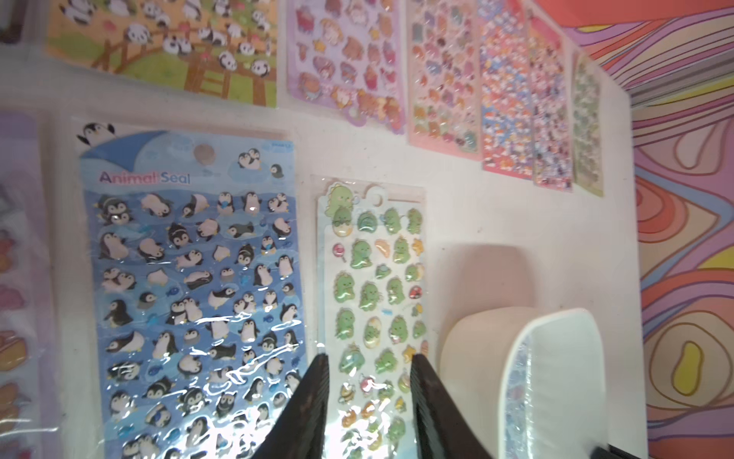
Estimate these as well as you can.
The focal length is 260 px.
Prompt: Which way should the box near 556,358 slide to get farther from the centre of the photo, right or left?
Response: right

Prompt: Is it true that the part of the box near 556,358 is anywhere but the right half of the image?
Response: no

